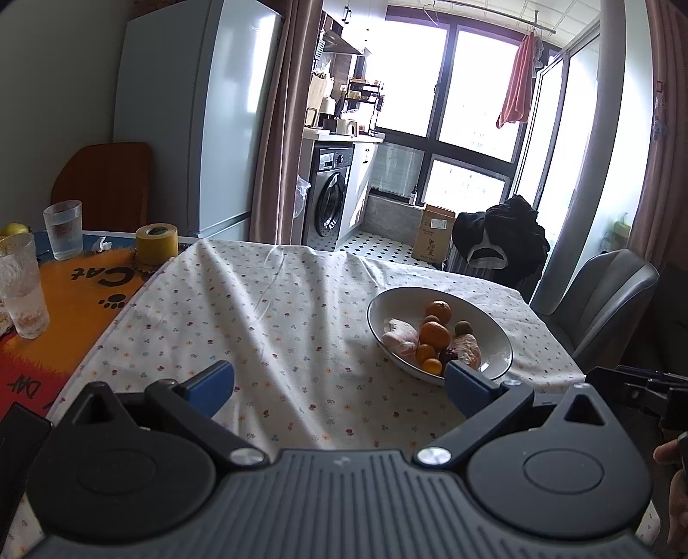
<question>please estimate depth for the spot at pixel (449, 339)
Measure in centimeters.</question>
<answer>39.1 centimeters</answer>
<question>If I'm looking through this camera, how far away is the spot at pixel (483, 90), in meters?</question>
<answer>2.183 meters</answer>
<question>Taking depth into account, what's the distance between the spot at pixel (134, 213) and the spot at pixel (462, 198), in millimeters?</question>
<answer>2677 millimeters</answer>
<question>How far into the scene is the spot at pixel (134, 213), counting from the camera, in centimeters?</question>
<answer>86.6 centimeters</answer>
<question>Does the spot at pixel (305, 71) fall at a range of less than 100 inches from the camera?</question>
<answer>yep</answer>
